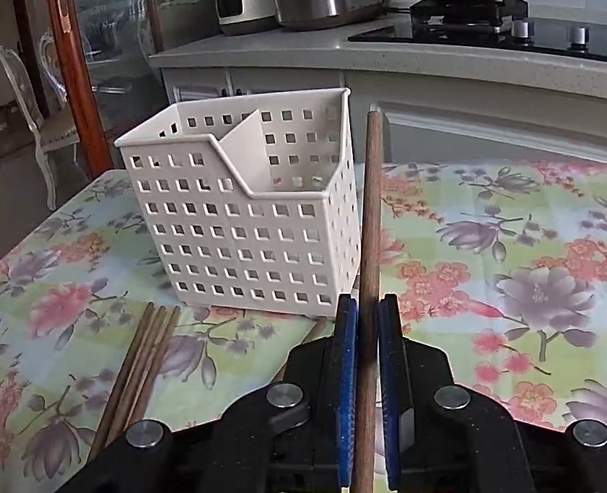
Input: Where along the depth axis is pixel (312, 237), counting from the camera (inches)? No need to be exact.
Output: 11 in
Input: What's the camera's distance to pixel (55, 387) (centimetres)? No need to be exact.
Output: 30 cm
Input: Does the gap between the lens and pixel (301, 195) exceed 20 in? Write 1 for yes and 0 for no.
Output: 0
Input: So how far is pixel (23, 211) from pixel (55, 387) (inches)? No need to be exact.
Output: 113 in
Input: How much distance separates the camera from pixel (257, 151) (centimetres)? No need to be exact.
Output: 33 cm
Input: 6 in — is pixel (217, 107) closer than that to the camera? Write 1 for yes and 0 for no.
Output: 0
